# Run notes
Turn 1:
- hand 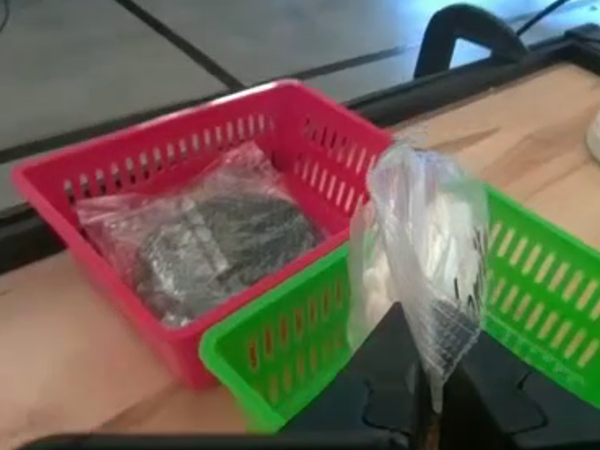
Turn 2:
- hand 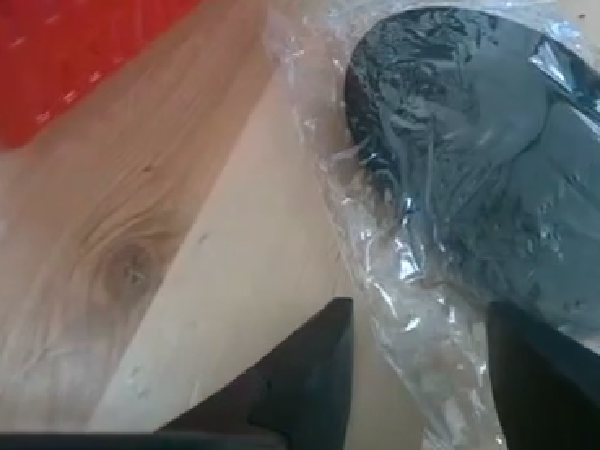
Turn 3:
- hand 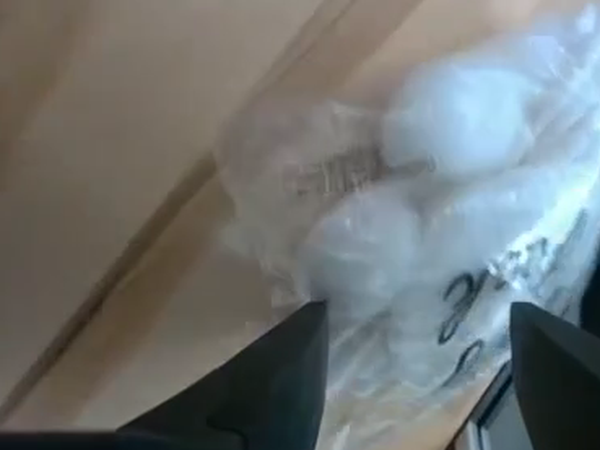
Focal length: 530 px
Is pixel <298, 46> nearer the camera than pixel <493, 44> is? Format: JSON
{"value": true}
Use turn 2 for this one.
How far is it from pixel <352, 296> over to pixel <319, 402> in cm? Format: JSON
{"value_cm": 3.7}
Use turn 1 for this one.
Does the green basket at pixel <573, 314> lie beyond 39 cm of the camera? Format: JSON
{"value": false}
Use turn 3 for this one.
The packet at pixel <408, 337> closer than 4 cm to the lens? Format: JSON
{"value": false}
